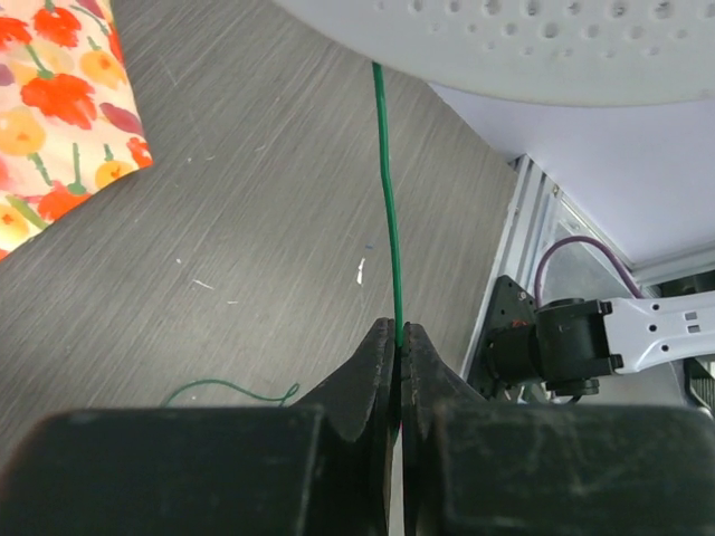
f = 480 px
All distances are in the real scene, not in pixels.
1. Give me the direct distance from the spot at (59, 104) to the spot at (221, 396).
23.4 cm
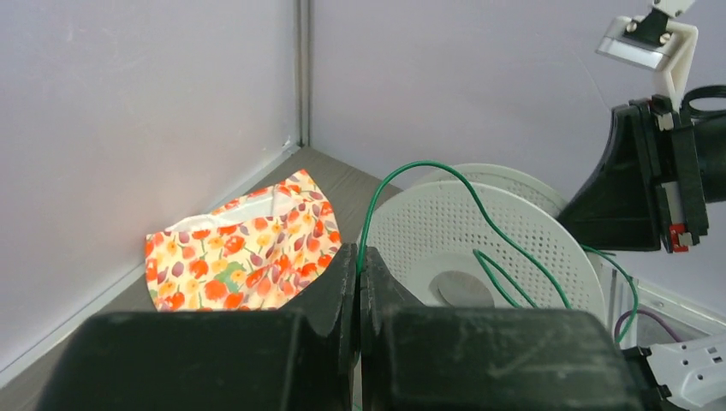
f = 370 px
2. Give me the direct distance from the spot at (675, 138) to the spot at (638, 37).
6.7 cm
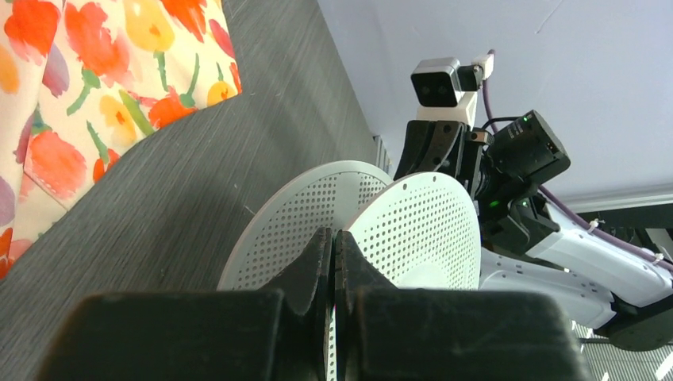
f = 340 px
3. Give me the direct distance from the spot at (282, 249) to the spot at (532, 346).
17.9 cm
